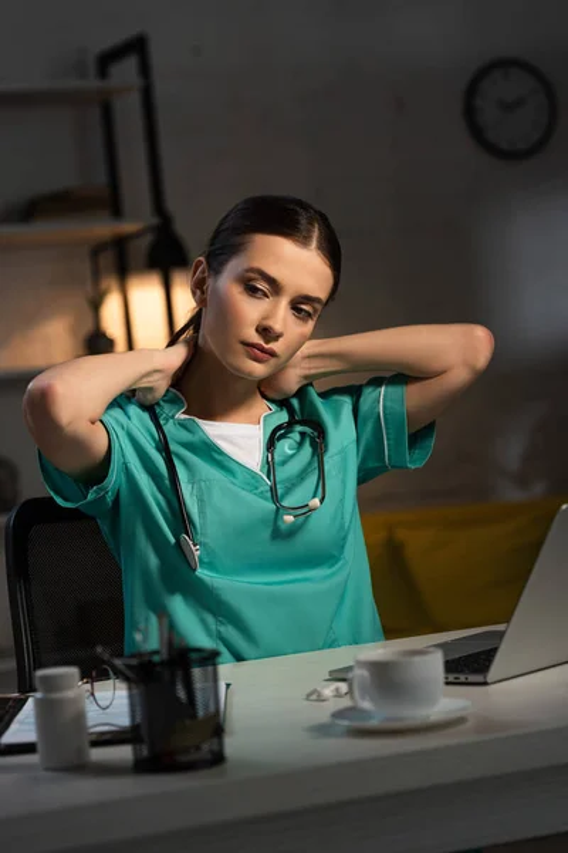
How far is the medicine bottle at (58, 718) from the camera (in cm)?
202.8
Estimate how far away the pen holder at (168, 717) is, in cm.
198.2
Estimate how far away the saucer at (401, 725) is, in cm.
206.1
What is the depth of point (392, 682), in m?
2.057
